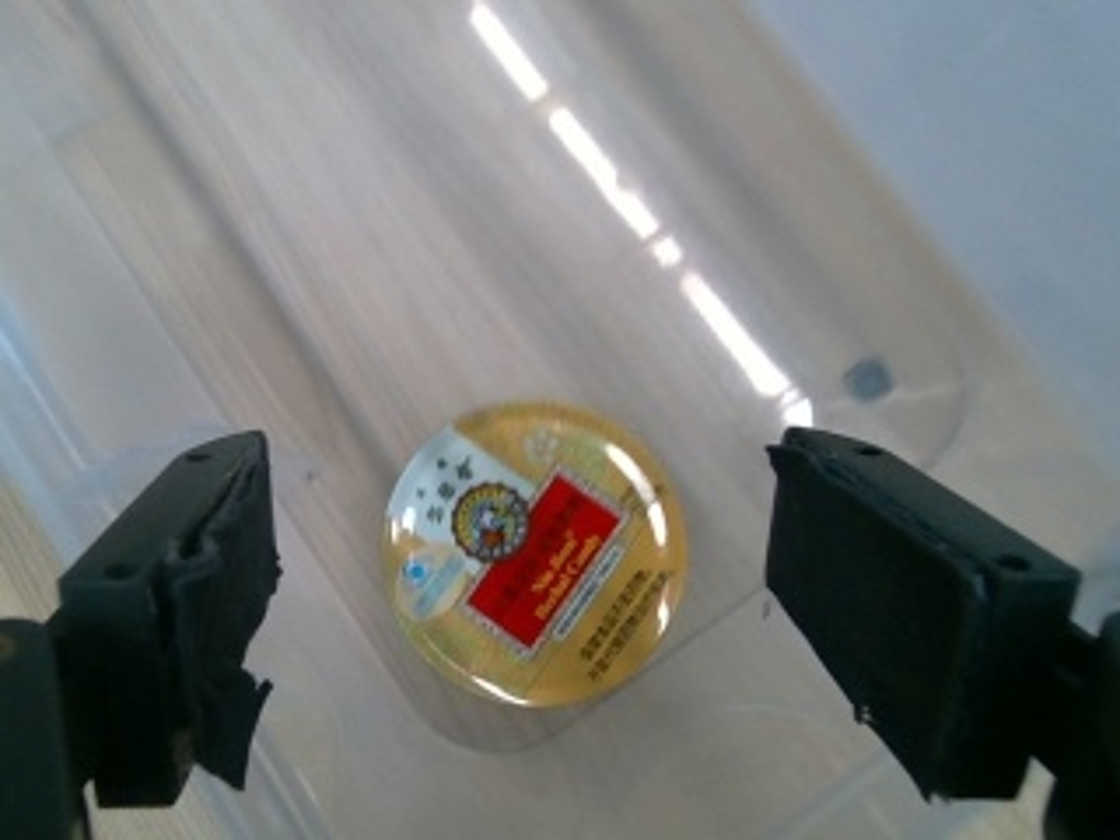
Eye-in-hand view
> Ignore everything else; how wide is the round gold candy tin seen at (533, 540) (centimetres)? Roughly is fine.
7 centimetres
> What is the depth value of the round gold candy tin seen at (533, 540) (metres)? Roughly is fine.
0.17 metres
